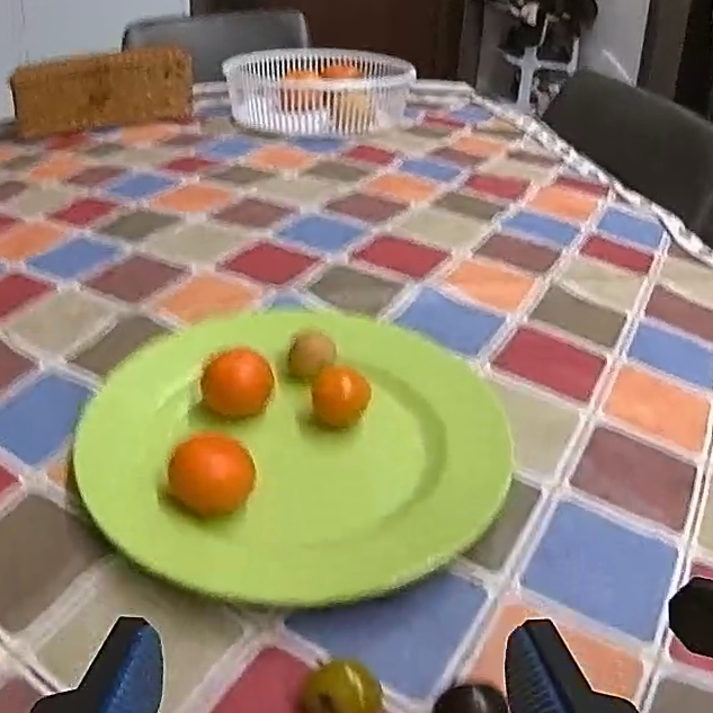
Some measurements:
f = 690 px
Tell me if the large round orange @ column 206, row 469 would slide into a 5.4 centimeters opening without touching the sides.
yes
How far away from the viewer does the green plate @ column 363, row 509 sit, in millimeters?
About 330 millimeters from the camera.
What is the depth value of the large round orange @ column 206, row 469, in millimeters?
Roughly 305 millimeters.
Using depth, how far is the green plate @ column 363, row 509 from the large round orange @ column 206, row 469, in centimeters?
Around 7.7 centimeters.
